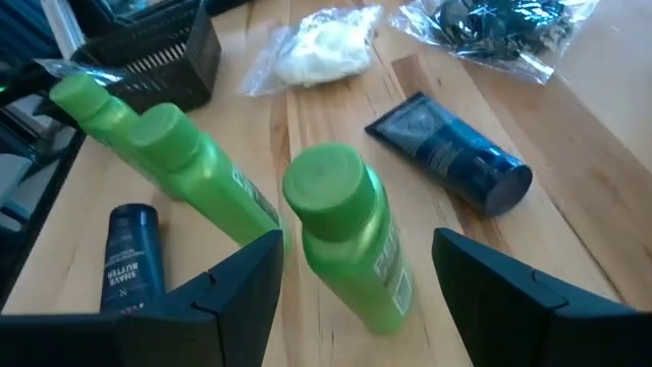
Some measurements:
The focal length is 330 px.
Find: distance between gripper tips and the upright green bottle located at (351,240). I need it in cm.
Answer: 2.2
